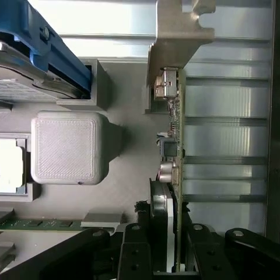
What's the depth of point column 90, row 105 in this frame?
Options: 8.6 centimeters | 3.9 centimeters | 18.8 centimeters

18.8 centimeters

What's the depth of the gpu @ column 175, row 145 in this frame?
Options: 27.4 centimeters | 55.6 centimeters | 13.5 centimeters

13.5 centimeters

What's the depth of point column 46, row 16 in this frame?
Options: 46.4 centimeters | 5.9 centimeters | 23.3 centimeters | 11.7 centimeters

23.3 centimeters

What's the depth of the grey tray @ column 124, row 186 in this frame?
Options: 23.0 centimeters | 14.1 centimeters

23.0 centimeters

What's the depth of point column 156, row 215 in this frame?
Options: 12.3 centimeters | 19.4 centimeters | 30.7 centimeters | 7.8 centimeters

12.3 centimeters

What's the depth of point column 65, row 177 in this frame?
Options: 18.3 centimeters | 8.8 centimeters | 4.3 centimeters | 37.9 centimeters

8.8 centimeters

